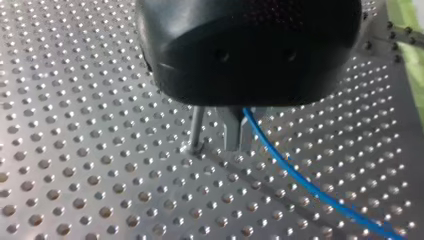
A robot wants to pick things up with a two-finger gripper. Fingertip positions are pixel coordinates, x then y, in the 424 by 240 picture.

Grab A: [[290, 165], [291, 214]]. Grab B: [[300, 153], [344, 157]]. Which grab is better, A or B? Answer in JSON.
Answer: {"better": "A", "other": "misses"}

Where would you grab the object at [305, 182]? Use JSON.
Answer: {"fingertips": [[266, 180], [316, 186]]}

